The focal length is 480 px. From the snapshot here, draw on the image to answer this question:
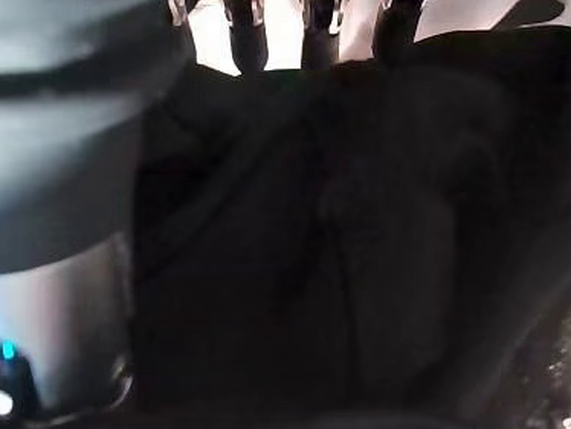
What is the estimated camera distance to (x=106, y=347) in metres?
0.08

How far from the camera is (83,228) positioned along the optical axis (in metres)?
0.07

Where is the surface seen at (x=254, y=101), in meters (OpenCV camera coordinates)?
(-0.008, -0.029, 0.122)

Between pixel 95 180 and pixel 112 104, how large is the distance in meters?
0.01

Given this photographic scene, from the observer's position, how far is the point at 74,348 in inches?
2.99

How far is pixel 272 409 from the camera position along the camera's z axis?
8.4cm

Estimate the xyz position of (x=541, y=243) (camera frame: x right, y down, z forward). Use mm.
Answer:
(63, 7, 125)

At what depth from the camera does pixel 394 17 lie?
0.471 feet

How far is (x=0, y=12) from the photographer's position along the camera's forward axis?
0.150 ft

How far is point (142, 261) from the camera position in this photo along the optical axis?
0.337ft

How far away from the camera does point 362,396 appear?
98 mm

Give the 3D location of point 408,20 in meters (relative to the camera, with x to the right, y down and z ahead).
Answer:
(0.036, -0.058, 0.143)

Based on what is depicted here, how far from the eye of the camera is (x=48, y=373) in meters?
0.08

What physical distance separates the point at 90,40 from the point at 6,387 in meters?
0.06
